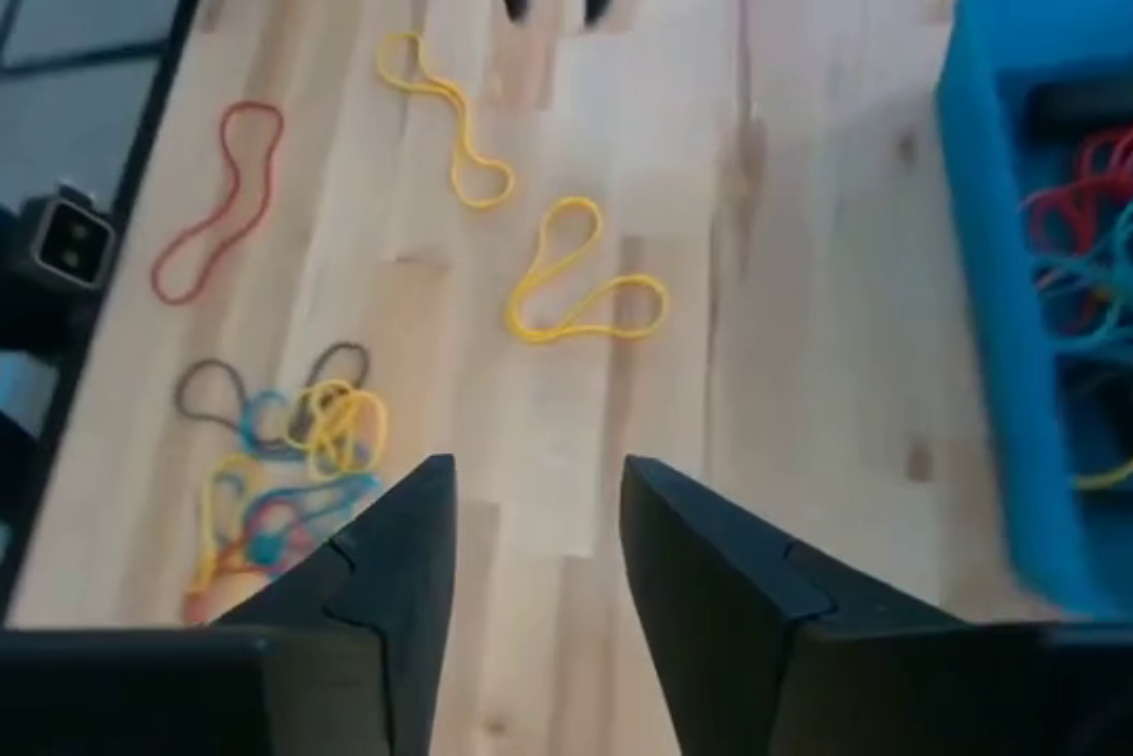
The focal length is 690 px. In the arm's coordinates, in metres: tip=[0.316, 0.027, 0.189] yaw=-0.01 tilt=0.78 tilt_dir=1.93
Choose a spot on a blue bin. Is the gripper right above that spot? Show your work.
Blue bin: at (1027, 43)
Going straight down, the gripper lands at: (671, 576)
Gap right in the image ≈ 0.173 m
Gap up in the image ≈ 0.217 m
Image right, in the arm's axes = (cos(yaw), sin(yaw)) = (cos(-0.01), sin(-0.01)) = (1.000, -0.010)
Image up, in the arm's axes = (-sin(yaw), cos(yaw)) = (0.010, 1.000)
Move = gap right * image right + gap up * image up = 0.173 * (1.000, -0.010) + 0.217 * (0.010, 1.000) = (0.175, 0.215) m
New position = tip + move = (0.316, 0.027) + (0.175, 0.215) = (0.491, 0.242) m
Length of the move = sqrt(0.175^2 + 0.215^2) = 0.277 m
Lined up (within 0.02 m)? 0.277 >= 0.02, so no
